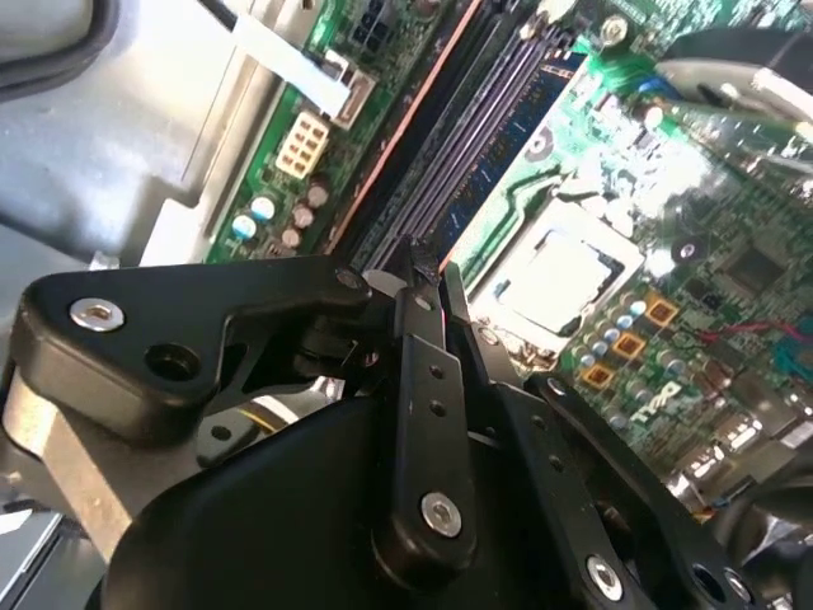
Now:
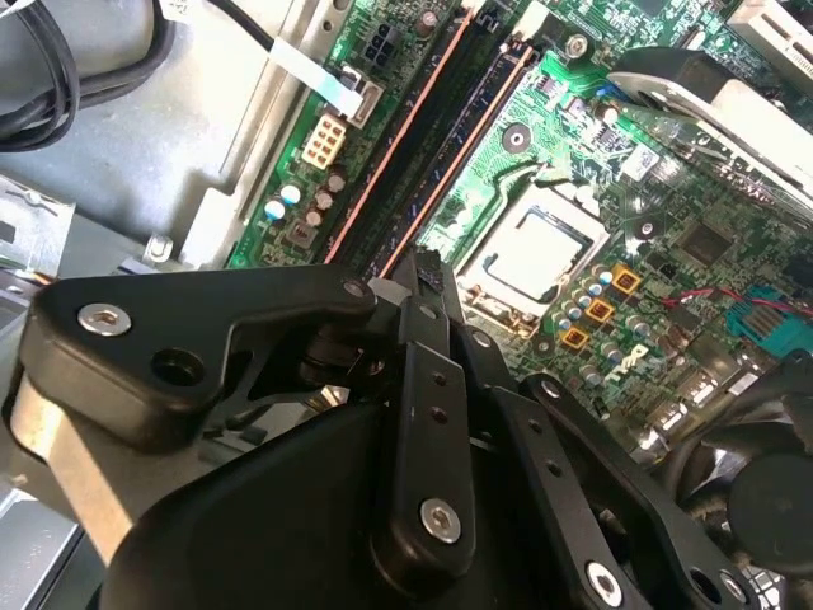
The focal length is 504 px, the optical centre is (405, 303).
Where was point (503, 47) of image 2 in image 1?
[524, 30]
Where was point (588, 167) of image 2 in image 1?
[622, 178]
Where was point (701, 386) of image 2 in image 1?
[741, 429]
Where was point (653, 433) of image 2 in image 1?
[683, 480]
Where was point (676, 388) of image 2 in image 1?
[712, 431]
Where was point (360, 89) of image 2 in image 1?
[346, 81]
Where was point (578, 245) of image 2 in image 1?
[606, 270]
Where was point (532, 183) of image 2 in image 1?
[555, 197]
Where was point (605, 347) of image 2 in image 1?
[631, 386]
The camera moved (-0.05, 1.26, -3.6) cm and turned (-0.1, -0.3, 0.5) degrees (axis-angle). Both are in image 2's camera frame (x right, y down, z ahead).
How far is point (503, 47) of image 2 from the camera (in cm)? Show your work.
Same point in image 1: (524, 30)
Lens distortion: small
Corrected for the turn = (524, 30) rotated by (0.1, 0.3, -0.5) degrees = (525, 27)
Disparity in x = 525 - 503 = 22 px
Pixels from centre = 525 - 405 = 120 px
Depth = (focal length · move right - pixels from centre · move ahead) / disparity = (504 · (-0.05) - 120 · (-3.6)) / 22 = (-25.2 - (-432)) / 22 = 406.8 / 22 = 18.5 cm
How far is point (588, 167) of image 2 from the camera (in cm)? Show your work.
Same point in image 1: (622, 178)
Lens distortion: small
Corrected for the turn = (622, 178) rotated by (0.1, 0.3, -0.5) degrees = (624, 175)
Disparity in x = 624 - 588 = 36 px
Pixels from centre = 624 - 405 = 219 px
Depth = (focal length · move right - pixels from centre · move ahead) / disparity = (504 · (-0.05) - 219 · (-3.6)) / 36 = (-25.2 - (-788.4)) / 36 = 763.2 / 36 = 21.2 cm
